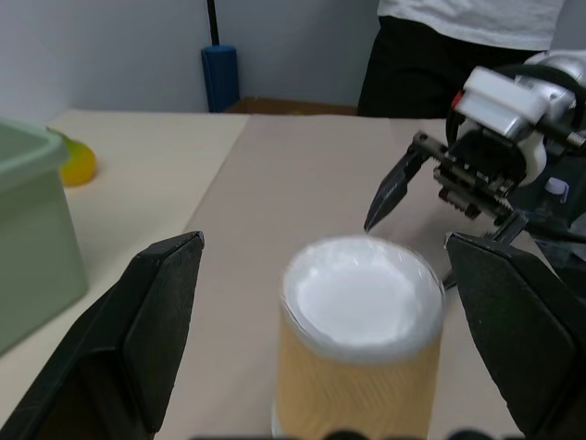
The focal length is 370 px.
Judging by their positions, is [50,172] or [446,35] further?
[446,35]

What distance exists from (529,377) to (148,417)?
7.1 centimetres

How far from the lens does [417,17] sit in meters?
0.724

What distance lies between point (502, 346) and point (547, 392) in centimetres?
1.3

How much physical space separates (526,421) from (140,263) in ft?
0.265

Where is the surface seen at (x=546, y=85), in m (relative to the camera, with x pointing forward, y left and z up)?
(0.244, -0.171, 0.091)

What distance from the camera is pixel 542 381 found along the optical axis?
6.4 centimetres

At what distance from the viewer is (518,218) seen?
26.0 cm

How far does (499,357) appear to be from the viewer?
3.01 inches

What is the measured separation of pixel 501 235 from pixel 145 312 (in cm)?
25.9

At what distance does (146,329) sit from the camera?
0.213 ft

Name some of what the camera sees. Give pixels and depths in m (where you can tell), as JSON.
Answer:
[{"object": "top cup", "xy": [360, 343]}, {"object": "person", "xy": [468, 40], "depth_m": 0.712}]

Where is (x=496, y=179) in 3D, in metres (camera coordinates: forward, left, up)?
(0.241, -0.135, 0.027)

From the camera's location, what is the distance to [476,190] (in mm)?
259

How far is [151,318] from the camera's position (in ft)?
0.219

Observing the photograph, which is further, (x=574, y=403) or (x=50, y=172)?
(x=50, y=172)

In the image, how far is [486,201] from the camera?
0.260 m
